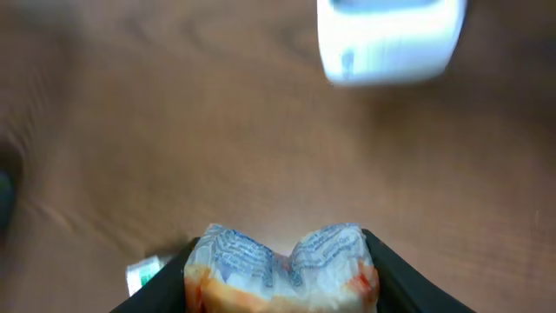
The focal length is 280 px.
(1) What's farther from the viewpoint: the point at (109,207) or the point at (390,183)?
Solution: the point at (109,207)
(2) What's farther from the viewpoint: the point at (517,71) or the point at (90,236)?
Solution: the point at (90,236)
(3) What's farther from the viewpoint: the point at (426,223) or the point at (149,186)?
Solution: the point at (149,186)
(4) From this vantage point, how far off is the point at (485,232)? A rough figure will do.
Solution: about 20 cm
(5) If you stretched a string from the point at (90,236) straight to the point at (517,71), how long would it be? A rough figure will do.
Solution: about 42 cm
